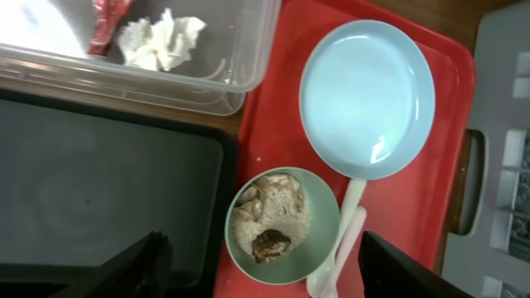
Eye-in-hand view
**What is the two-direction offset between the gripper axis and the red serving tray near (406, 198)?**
18.9 centimeters to the right, 14.4 centimeters down

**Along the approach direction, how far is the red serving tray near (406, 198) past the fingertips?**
~22.3 centimeters

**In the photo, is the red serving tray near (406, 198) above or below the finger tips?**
above

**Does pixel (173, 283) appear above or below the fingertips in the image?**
below

